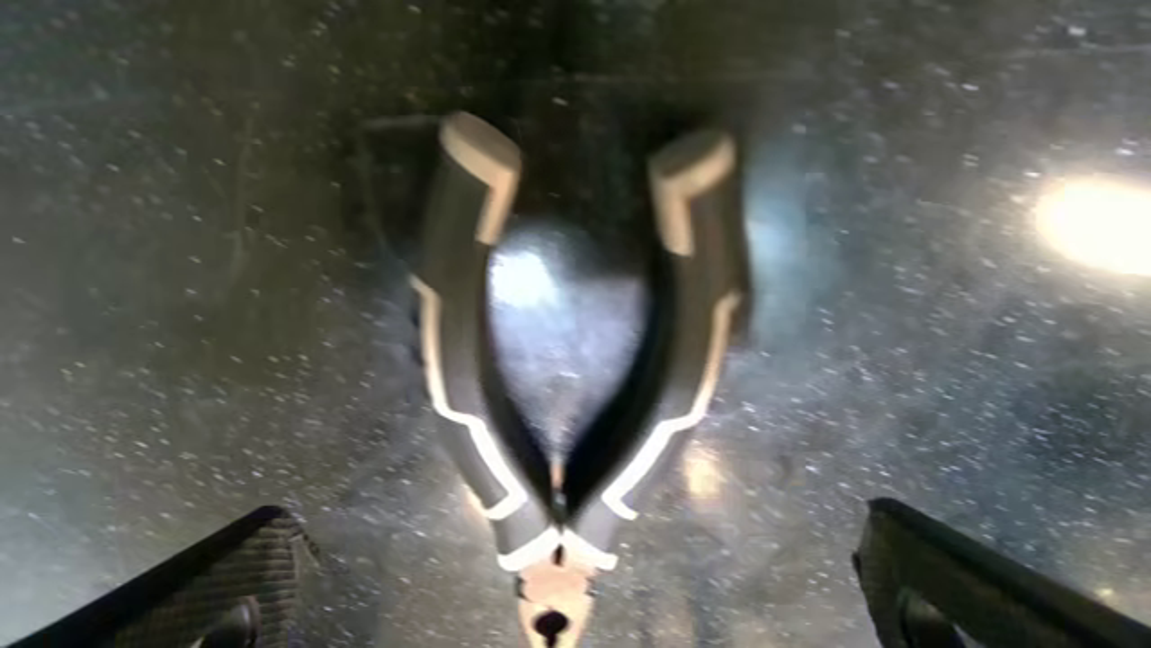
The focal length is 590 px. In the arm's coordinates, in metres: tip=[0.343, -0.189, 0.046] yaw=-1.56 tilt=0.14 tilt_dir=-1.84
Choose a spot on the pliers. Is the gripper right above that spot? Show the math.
Pliers: at (558, 512)
Spot straight below the gripper: (552, 409)
Gap right in the image ≈ 0.000 m
Gap up in the image ≈ -0.022 m
Image right, in the arm's axes = (cos(yaw), sin(yaw)) = (cos(-1.56), sin(-1.56)) = (0.011, -1.000)
Image up, in the arm's axes = (-sin(yaw), cos(yaw)) = (1.000, 0.011)
Move = gap right × image right + gap up × image up = 0.000 × (0.011, -1.000) + (-0.022) × (1.000, 0.011) = (-0.022, 0.000) m
New position = tip + move = (0.343, -0.189) + (-0.022, 0.000) = (0.321, -0.189) m
Distance to move = √((-0.022)² + 0.000²) = 0.022 m
Lined up (within 0.02 m)? 0.022 ≥ 0.02, so no
